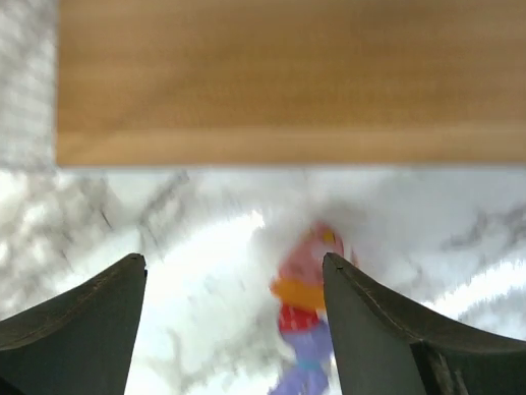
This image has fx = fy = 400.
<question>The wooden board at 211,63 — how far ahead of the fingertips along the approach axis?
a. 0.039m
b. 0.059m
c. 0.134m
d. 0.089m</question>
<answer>c. 0.134m</answer>
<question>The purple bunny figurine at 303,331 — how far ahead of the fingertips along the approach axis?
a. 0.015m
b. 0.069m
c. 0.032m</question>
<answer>a. 0.015m</answer>
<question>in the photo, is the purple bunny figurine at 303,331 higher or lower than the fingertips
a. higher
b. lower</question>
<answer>b. lower</answer>
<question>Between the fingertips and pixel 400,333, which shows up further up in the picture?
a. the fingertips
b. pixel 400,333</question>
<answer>a. the fingertips</answer>
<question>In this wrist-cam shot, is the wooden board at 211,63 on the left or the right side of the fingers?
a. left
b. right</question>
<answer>a. left</answer>
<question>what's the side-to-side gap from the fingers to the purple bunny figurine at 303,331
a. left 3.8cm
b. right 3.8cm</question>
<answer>b. right 3.8cm</answer>
